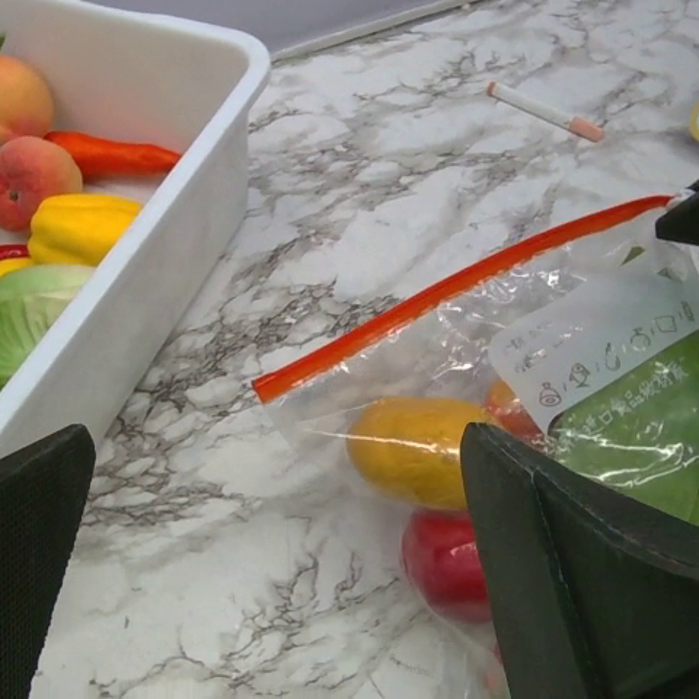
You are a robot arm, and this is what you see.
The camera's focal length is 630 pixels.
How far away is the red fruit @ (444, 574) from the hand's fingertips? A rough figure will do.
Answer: Around 21 cm, I'd say.
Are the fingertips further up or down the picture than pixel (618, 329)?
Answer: The fingertips are further down in the picture.
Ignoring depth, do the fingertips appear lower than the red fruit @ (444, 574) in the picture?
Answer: No.
